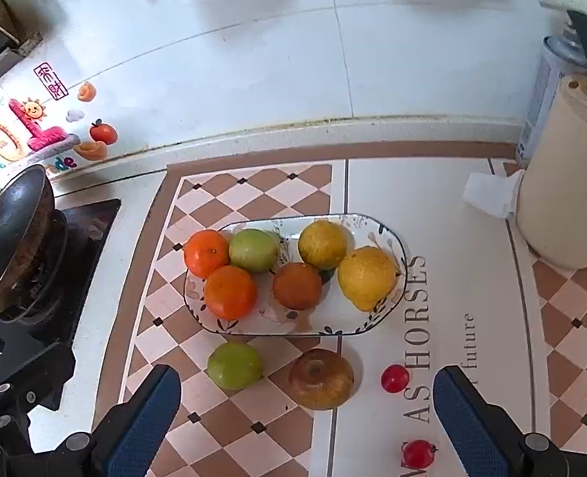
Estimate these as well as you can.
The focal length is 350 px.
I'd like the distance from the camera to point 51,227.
~48.0 centimetres
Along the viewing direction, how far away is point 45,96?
~47.5 centimetres
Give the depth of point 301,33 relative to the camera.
~39.7 centimetres
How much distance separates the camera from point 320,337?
~38.4 centimetres
